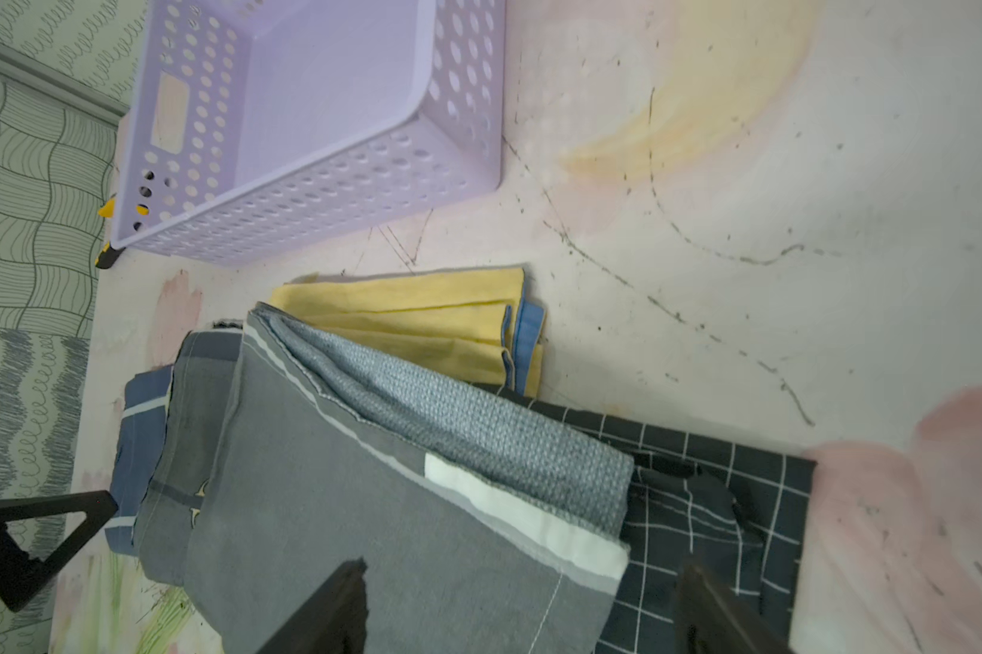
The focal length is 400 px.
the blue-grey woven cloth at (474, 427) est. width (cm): 3.2
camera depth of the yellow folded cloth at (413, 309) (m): 0.253
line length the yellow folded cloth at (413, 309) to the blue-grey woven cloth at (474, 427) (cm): 10.4
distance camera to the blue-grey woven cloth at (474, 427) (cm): 17.8
